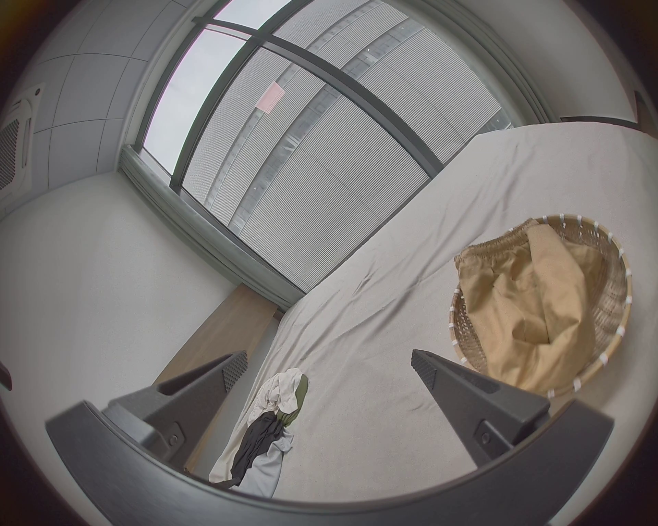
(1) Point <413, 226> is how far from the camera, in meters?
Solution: 0.713 m
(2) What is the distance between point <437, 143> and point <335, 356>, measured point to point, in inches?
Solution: 48.2 in
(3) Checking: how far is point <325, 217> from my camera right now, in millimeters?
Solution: 1249 mm
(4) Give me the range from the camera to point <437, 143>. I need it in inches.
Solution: 32.7 in
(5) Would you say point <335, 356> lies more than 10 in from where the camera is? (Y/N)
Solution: Y
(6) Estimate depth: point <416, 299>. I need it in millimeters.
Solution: 428 mm
